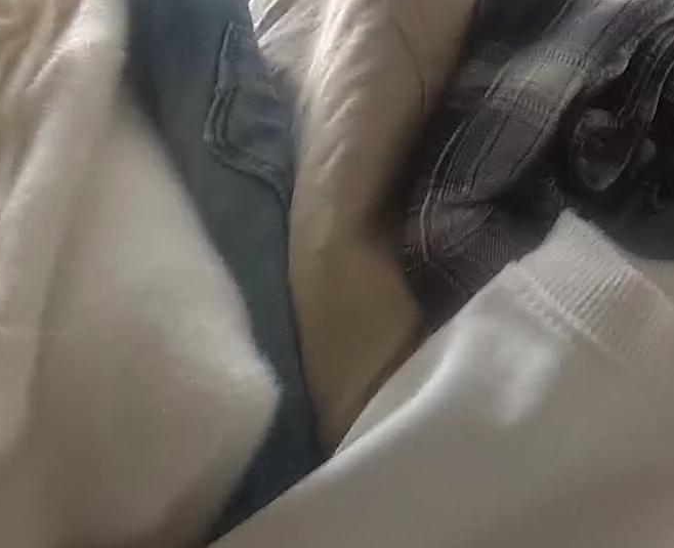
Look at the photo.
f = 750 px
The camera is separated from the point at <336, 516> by nineteen centimetres.
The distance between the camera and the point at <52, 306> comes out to twenty-one centimetres.
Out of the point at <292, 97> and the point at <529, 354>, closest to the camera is the point at <529, 354>.
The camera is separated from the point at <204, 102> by twenty-five centimetres.
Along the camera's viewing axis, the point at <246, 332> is twenty-one centimetres out.
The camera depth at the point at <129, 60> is twenty-seven centimetres.
